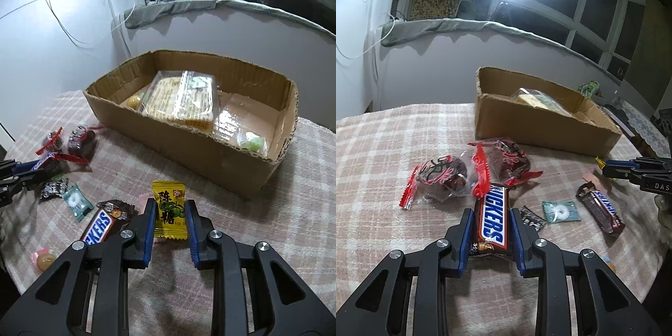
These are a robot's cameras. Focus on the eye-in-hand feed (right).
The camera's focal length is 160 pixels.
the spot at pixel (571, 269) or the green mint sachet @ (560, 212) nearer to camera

spot at pixel (571, 269)

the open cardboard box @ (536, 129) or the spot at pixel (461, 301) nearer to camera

spot at pixel (461, 301)

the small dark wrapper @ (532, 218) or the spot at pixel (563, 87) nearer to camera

small dark wrapper @ (532, 218)

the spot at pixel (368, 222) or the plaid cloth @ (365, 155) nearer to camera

spot at pixel (368, 222)

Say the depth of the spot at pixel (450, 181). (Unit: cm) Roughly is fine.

12

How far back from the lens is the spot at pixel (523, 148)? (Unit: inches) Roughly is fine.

9

